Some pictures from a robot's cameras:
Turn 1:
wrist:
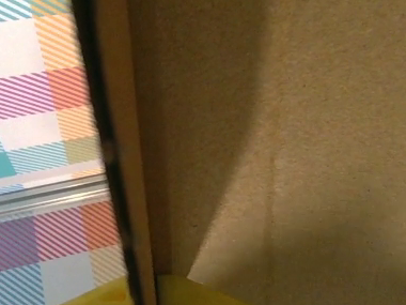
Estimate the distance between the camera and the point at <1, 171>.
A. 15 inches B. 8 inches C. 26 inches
C.
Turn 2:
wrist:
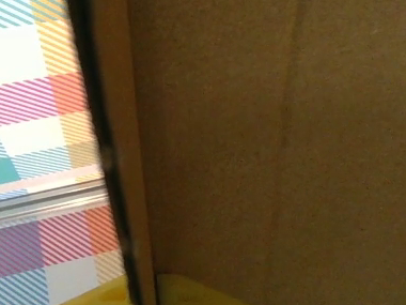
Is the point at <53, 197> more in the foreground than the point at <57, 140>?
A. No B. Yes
A.
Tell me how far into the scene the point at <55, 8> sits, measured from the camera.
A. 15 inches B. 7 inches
A.
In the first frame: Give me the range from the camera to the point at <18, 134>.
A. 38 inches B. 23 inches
B.
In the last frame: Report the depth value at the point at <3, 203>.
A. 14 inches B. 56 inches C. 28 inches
C.
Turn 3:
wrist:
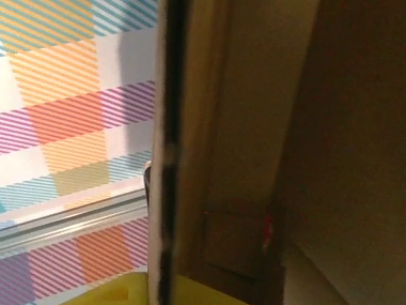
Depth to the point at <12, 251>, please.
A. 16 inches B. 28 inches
B.
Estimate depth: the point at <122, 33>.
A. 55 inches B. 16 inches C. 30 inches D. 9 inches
B.
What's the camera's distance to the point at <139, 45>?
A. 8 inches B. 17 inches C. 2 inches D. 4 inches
B.
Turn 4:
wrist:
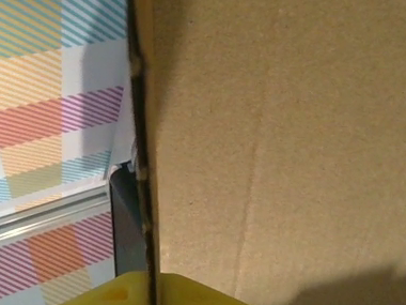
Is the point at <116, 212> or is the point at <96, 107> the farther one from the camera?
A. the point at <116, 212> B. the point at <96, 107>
B.
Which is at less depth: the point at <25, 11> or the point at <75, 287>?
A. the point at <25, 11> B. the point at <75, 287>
A.
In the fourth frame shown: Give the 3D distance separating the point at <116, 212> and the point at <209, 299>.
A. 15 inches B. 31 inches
A.
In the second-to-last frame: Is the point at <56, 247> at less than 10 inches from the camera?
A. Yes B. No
B.
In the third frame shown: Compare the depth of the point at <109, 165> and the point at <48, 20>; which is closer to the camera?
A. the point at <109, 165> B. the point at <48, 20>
B.
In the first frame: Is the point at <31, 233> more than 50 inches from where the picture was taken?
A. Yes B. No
B.
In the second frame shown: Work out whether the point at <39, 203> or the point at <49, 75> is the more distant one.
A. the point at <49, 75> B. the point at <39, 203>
B.
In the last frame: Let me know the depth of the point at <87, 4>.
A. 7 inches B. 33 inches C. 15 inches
C.
